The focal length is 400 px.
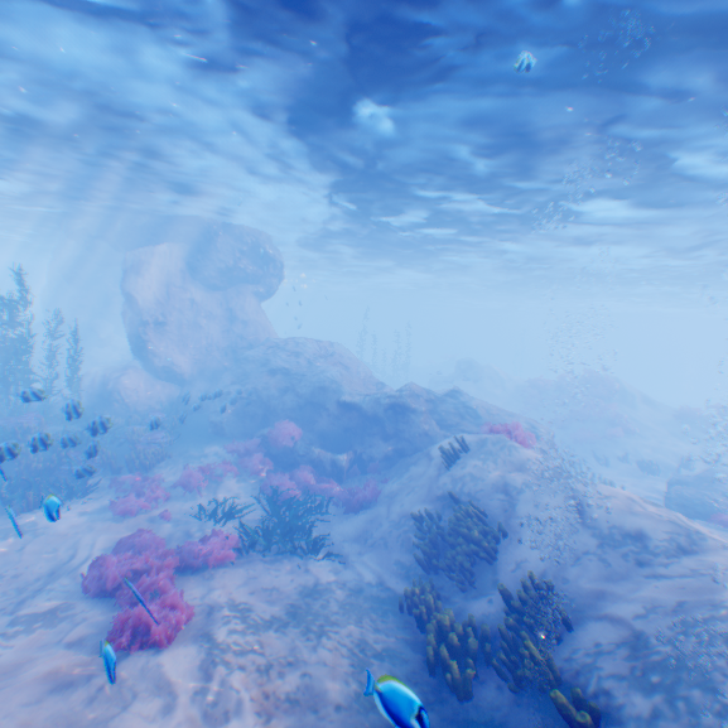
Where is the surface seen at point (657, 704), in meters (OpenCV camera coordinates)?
(3.42, 3.97, 4.96)

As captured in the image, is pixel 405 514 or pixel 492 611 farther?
pixel 405 514

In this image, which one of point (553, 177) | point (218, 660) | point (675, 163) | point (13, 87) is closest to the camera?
point (218, 660)

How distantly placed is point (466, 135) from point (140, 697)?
15.0 meters

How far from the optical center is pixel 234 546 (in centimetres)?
1085

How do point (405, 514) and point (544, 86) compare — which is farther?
point (405, 514)

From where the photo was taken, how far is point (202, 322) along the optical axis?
24.3m

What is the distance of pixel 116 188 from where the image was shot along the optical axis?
67.2 feet

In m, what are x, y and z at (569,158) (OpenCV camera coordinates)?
(6.96, -7.01, 13.73)

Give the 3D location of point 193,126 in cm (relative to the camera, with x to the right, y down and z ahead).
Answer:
(-576, -800, 1316)

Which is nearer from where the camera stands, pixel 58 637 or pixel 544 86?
pixel 58 637

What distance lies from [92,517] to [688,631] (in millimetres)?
14367

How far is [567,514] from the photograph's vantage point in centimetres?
927

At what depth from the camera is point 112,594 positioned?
8.43 meters

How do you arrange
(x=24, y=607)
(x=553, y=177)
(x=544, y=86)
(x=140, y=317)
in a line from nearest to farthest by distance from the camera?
(x=24, y=607) → (x=544, y=86) → (x=553, y=177) → (x=140, y=317)

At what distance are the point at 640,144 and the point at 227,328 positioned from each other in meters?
21.9

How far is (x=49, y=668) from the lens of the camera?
5849 mm

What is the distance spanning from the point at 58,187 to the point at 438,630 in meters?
26.5

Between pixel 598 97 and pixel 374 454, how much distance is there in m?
13.4

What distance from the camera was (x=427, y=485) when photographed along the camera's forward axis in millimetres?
13000

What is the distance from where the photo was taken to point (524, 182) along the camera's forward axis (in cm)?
1607

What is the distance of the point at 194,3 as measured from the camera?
789cm

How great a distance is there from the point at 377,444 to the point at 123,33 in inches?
581
